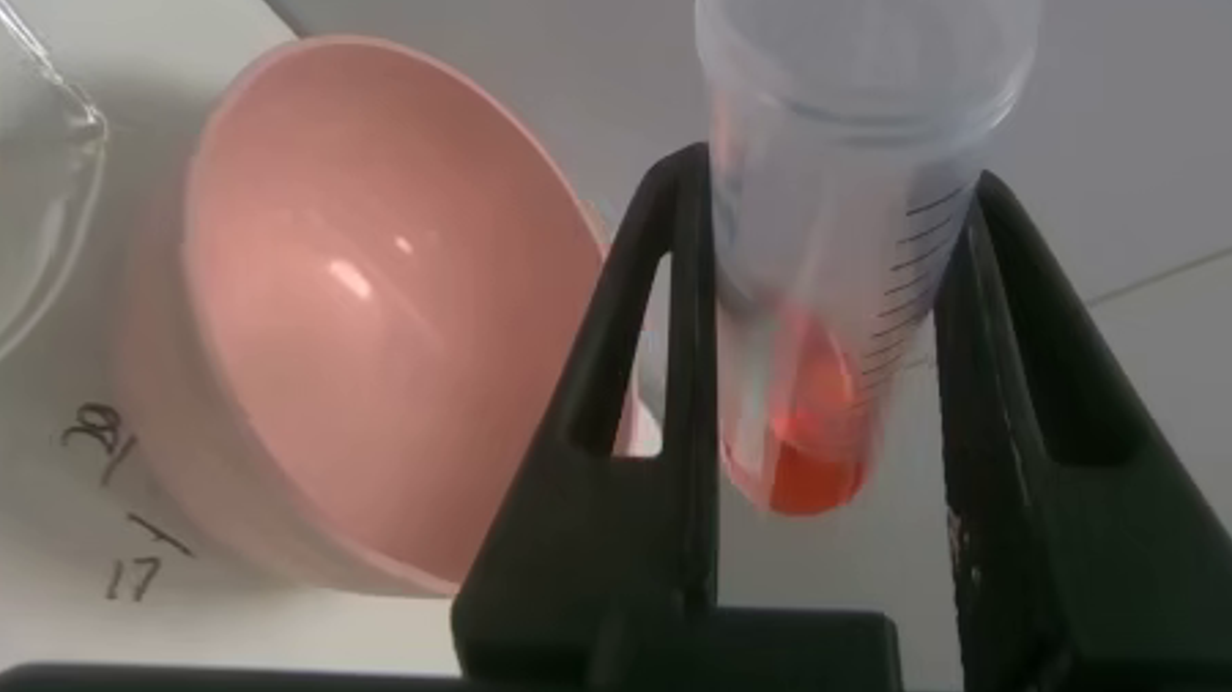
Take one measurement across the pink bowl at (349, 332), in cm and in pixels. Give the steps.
Actual size ≈ 13.8 cm
Edges: (234, 546), (459, 77)
Size in pixels = sqrt((459 - 234)^2 + (546 - 77)^2) = 520 px
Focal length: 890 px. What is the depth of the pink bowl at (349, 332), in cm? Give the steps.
Depth = focal length * actual size / size in pixels = 890 * 13.8 / 520 = 23.6 cm
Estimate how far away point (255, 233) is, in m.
0.247
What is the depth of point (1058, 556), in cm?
6.9
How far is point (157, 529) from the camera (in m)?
0.215
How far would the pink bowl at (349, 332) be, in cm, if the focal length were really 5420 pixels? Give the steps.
Depth = focal length * actual size / size in pixels = 5420 * 13.8 / 520 = 143.8 cm
